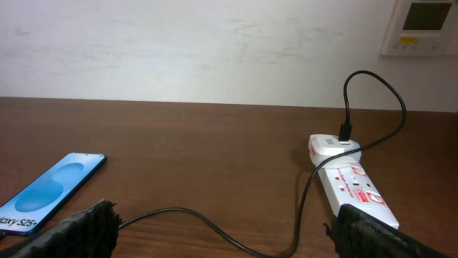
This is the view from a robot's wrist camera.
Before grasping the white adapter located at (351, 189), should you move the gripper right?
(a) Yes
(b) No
a
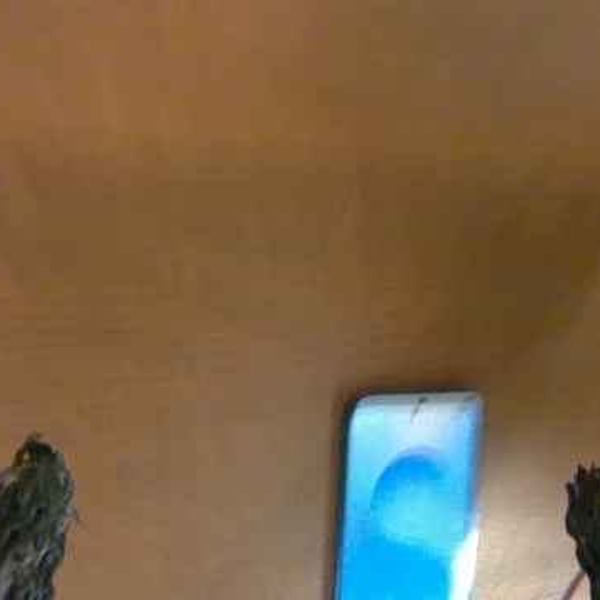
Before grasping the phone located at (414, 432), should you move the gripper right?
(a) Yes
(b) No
a
